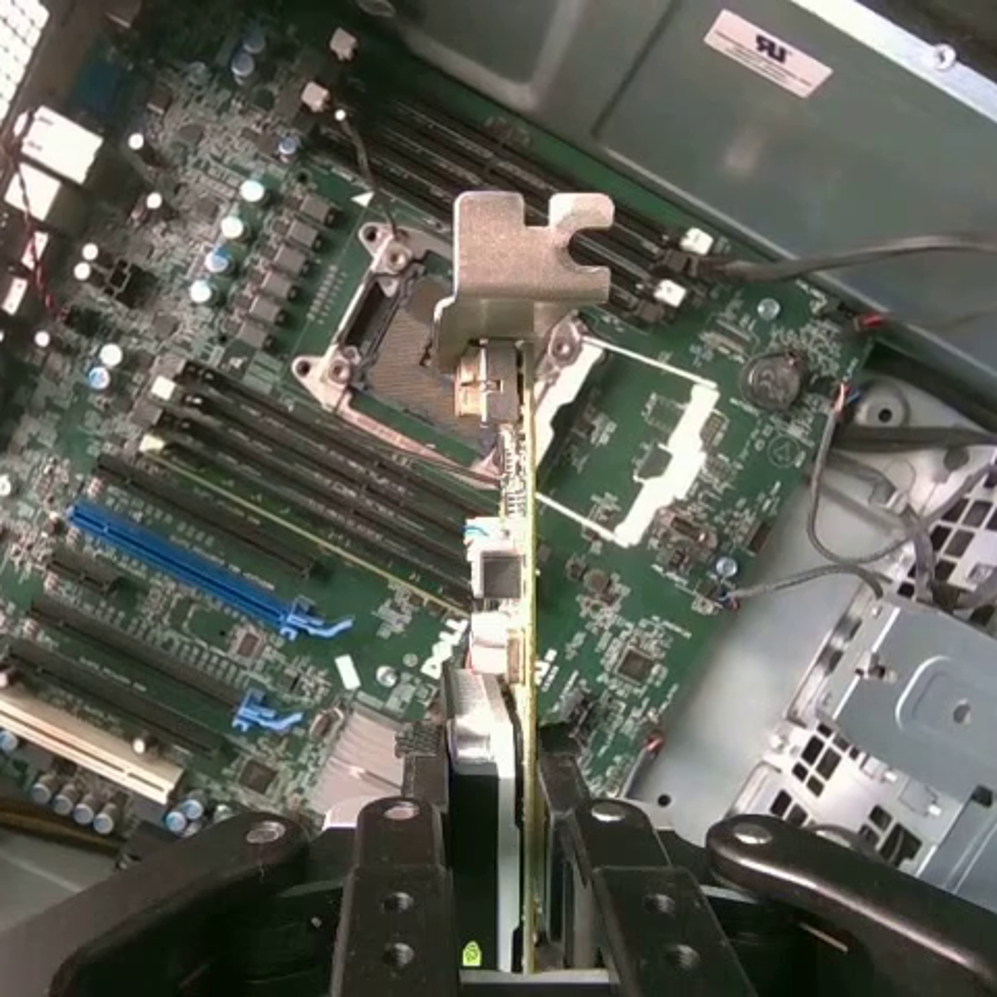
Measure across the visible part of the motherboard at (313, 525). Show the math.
True size ≈ 30.4 cm
Edges: (162, 820), (521, 122)
Apparent size = sqrt((521 - 162)^2 + (820 - 122)^2) = 785 px
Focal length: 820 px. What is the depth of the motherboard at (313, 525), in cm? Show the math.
Depth = focal length * true size / apparent size = 820 * 30.4 / 785 = 31.8 cm
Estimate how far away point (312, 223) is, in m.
0.302
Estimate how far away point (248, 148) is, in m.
0.301
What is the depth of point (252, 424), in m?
0.309
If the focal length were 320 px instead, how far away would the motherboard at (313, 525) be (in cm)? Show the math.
Depth = focal length * true size / apparent size = 320 * 30.4 / 785 = 12.4 cm
